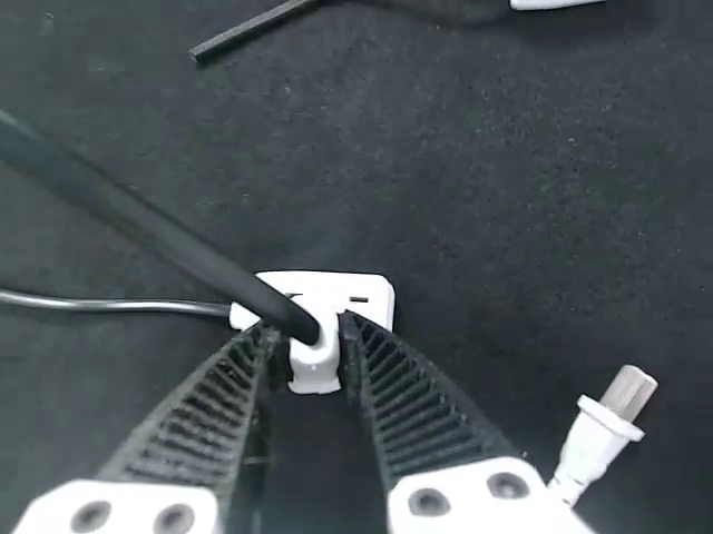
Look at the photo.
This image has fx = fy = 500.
### What is the distance between the camera and the plug seen at (314, 369)?
12.6 cm.

### What is the distance between the camera and the point at (342, 26)?
20.7 cm.

### What is the distance between the camera and the socket seen at (362, 298)?
16.0 cm.

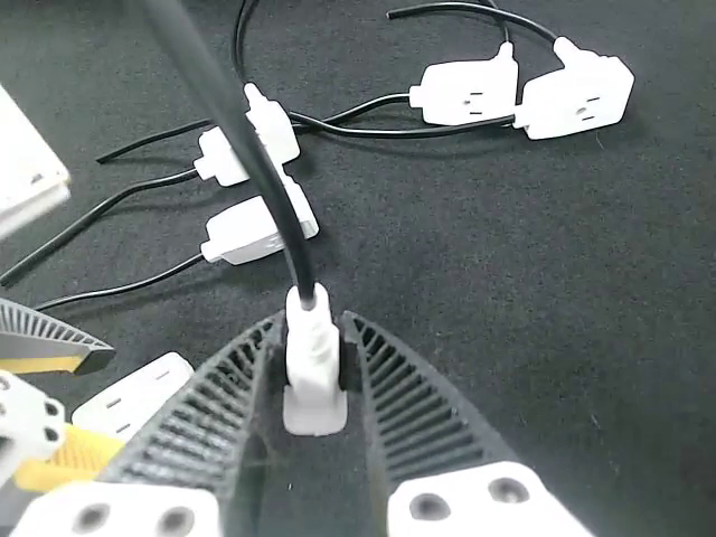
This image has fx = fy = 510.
### What is the distance between the camera and the loose sockets seen at (470, 91)?
26.7 cm.

### What is the distance between the camera and the point at (472, 507)?
7.4 cm.

### What is the distance between the camera and the white plug seen at (310, 375)?
11.9 cm.

